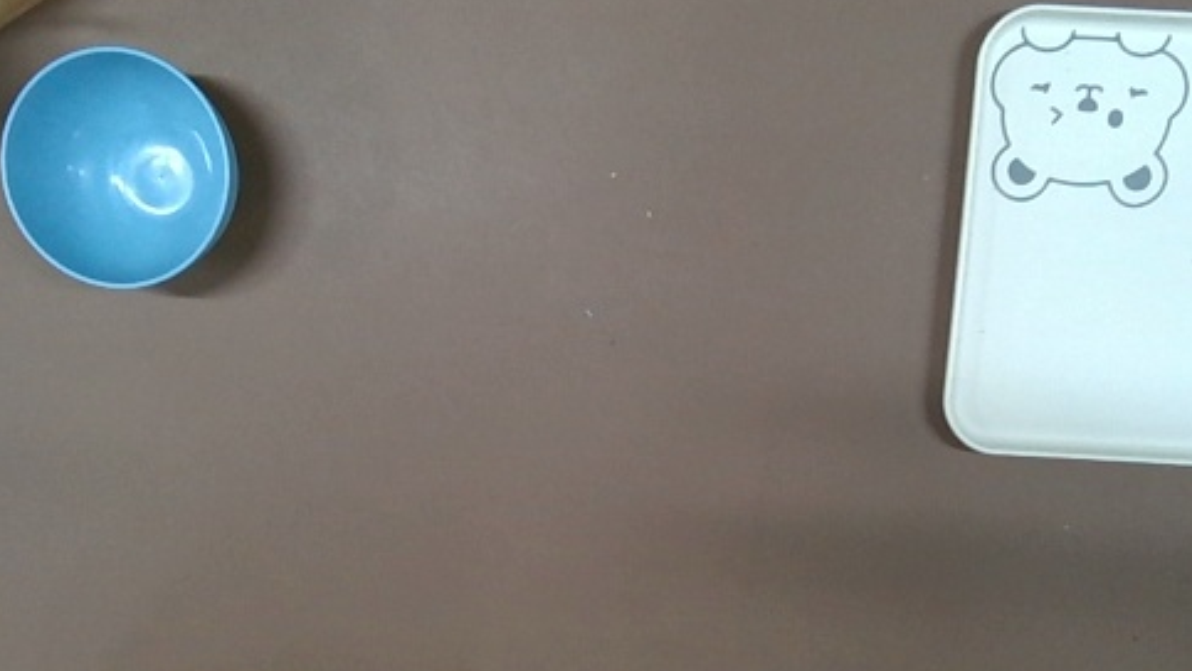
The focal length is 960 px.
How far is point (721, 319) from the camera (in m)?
0.592
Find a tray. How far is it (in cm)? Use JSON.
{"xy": [1168, 297], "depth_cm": 57.8}
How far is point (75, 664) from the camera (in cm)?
63.6
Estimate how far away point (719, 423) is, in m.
0.601
